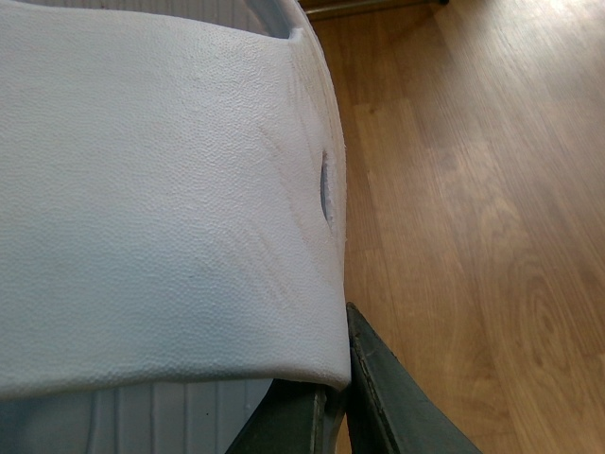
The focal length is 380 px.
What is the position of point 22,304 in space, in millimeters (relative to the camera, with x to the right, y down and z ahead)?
(-41, 11, 55)

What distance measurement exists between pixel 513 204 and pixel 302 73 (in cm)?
56.2

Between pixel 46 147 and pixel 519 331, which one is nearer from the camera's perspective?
pixel 46 147

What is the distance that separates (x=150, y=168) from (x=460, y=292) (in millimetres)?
512

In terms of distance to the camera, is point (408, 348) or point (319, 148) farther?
point (408, 348)

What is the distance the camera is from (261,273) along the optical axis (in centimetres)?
6.4

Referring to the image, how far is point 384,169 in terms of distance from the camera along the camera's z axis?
612 mm

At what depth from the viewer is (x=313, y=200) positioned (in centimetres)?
8.0

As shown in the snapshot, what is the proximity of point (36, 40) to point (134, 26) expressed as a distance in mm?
17

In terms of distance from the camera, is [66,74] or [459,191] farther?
[459,191]

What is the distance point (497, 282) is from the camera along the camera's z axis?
50.5 cm

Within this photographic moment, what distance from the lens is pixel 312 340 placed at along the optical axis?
0.07m

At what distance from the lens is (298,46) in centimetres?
8.8

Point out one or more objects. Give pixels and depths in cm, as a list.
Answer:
- brown wood-plank floor [472, 236]: 54.0 cm
- pale blue-white foam slide [161, 207]: 6.0 cm

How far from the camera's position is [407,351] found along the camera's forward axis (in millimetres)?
483

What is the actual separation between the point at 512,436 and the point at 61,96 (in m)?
0.52

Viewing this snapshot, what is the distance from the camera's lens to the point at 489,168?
587 millimetres

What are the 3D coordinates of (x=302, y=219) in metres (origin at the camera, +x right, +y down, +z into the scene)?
(0.000, -0.002, 0.074)
